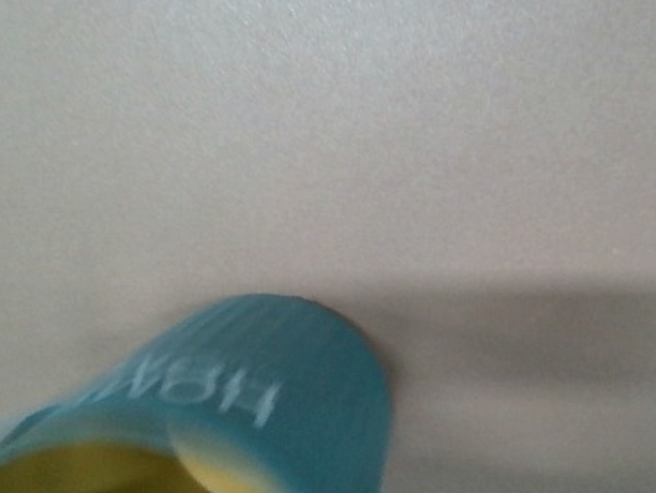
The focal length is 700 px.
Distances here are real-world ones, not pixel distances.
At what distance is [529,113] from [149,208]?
0.116m

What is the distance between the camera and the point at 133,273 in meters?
0.222

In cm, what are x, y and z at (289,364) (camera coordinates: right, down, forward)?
(-0.9, 2.7, 16.0)

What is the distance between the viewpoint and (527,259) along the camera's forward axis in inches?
7.79

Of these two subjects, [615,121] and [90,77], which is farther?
[90,77]

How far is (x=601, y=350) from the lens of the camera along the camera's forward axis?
0.196 meters

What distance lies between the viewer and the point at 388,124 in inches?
7.93

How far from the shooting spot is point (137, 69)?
0.214 m

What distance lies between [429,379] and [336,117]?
3.25 inches

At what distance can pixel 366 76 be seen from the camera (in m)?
0.201

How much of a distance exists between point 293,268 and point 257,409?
82mm

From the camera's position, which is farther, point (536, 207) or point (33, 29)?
point (33, 29)

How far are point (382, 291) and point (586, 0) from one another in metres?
0.099

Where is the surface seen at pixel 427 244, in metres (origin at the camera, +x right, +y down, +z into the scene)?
(0.029, 0.000, 0.203)

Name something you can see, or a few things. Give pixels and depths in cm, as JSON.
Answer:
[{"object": "cup", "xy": [155, 479], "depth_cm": 19.2}]

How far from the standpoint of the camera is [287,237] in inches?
8.32

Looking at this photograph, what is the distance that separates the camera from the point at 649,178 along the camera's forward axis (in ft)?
0.618
